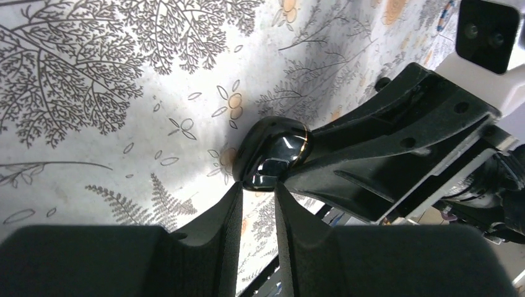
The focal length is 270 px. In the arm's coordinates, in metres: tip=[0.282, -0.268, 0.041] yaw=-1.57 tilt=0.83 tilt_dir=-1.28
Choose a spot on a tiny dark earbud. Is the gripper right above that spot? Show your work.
Tiny dark earbud: at (276, 146)
Where the gripper would land: (240, 171)
Error right in the image ≈ 0.018 m
Error up in the image ≈ 0.015 m
Image right, in the arm's axes = (cos(yaw), sin(yaw)) = (cos(-1.57), sin(-1.57)) = (0.001, -1.000)
Image up, in the arm's axes = (-sin(yaw), cos(yaw)) = (1.000, 0.001)
Move = error right · image right + error up · image up = 0.018 · (0.001, -1.000) + 0.015 · (1.000, 0.001) = (0.015, -0.018) m
New position = tip + move = (0.282, -0.268) + (0.015, -0.018) = (0.297, -0.286) m
Length of the move = √(0.015² + (-0.018)²) = 0.023 m
Lined up (within 0.02 m)? 0.023 ≥ 0.02, so no
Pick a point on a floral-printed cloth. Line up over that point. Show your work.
Floral-printed cloth: at (143, 80)
Where the gripper would land: (240, 171)
Error right in the image ≈ -0.036 m
Error up in the image ≈ 0.063 m
Image right, in the arm's axes = (cos(yaw), sin(yaw)) = (cos(-1.57), sin(-1.57)) = (0.001, -1.000)
Image up, in the arm's axes = (-sin(yaw), cos(yaw)) = (1.000, 0.001)
Move = error right · image right + error up · image up = -0.036 · (0.001, -1.000) + 0.063 · (1.000, 0.001) = (0.063, 0.036) m
New position = tip + move = (0.282, -0.268) + (0.063, 0.036) = (0.345, -0.232) m
Length of the move = √(0.063² + 0.036²) = 0.073 m
Already lined up (within 0.02 m)? 0.073 ≥ 0.02, so no
